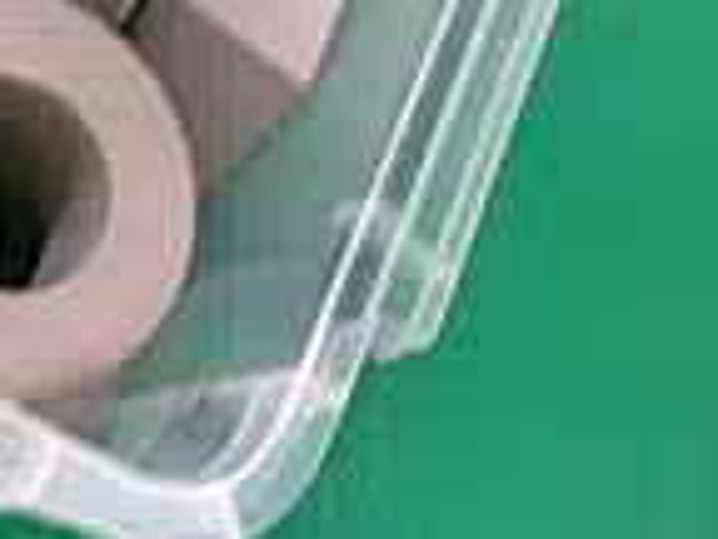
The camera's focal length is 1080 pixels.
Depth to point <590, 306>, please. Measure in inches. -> 19.1 inches.
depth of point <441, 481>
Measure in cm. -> 42.7 centimetres.
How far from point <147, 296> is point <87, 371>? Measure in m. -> 0.024 metres.
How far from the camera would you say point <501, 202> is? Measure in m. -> 0.469 metres.
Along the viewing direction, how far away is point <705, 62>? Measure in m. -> 0.550 metres.
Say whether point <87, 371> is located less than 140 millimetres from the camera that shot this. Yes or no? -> No.
